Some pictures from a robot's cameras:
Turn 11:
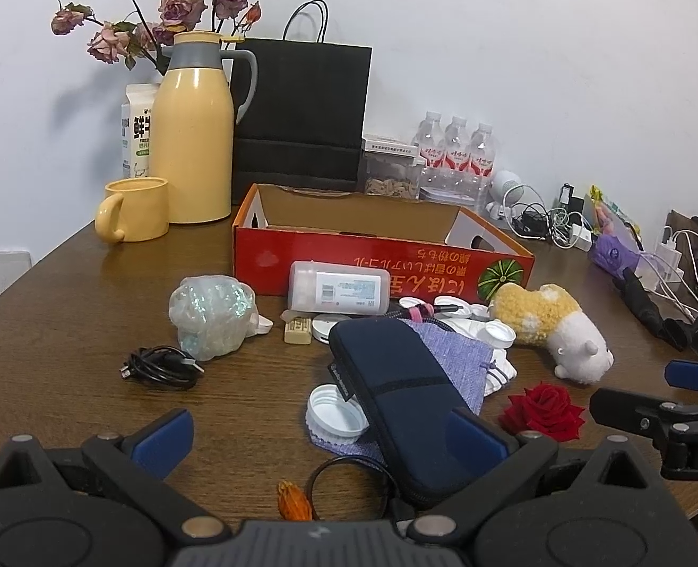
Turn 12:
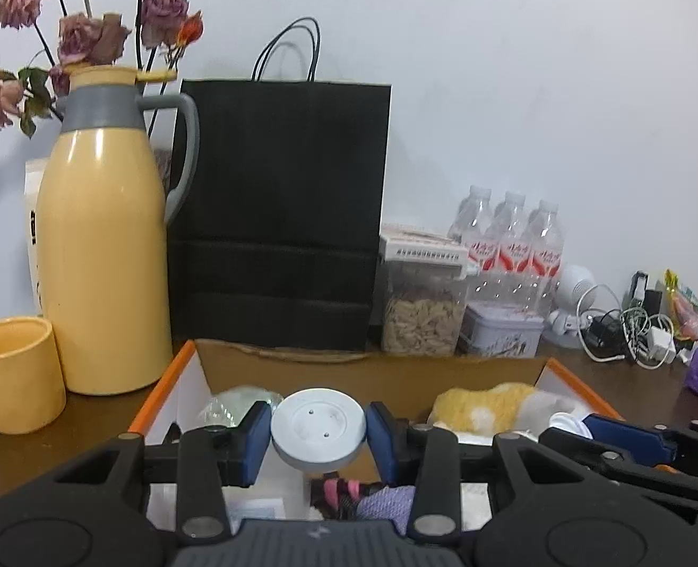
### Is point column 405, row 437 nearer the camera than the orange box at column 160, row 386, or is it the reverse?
Point column 405, row 437.

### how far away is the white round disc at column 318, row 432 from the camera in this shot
12.7 cm.

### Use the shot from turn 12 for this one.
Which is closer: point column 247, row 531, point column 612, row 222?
Point column 247, row 531.

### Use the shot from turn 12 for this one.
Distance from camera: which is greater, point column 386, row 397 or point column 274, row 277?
Point column 274, row 277.

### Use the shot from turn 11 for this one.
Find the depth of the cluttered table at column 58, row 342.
27.0 cm.

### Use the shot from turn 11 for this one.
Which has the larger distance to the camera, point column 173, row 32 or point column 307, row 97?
Point column 307, row 97.

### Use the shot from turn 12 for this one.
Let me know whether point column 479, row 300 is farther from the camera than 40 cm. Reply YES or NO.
YES.

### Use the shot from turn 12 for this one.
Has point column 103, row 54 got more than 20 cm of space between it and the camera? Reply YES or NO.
YES.

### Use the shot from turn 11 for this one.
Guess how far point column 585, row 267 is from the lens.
69.9 cm.

